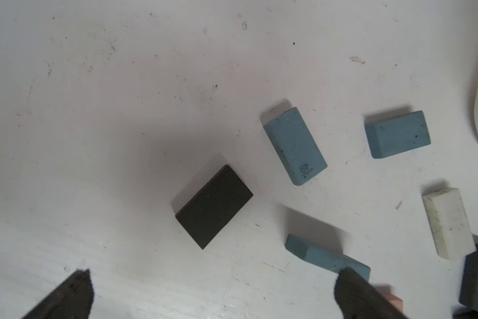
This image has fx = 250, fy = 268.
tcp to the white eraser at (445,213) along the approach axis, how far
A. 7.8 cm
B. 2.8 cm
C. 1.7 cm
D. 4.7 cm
A.
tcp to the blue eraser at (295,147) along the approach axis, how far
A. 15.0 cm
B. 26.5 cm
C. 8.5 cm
C.
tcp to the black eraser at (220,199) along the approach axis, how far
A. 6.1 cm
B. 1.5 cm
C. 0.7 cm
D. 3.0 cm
A.
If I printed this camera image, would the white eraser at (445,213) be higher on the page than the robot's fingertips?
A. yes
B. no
A.
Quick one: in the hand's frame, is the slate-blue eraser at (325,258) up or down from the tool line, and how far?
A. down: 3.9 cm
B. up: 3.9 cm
A.
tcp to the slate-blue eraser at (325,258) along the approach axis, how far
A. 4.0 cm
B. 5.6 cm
A.
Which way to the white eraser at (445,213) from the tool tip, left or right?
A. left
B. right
B.
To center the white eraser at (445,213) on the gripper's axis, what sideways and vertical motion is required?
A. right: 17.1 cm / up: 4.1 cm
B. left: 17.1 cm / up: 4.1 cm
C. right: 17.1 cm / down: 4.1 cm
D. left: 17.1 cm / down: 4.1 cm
C.
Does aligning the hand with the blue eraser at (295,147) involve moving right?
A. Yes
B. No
A.
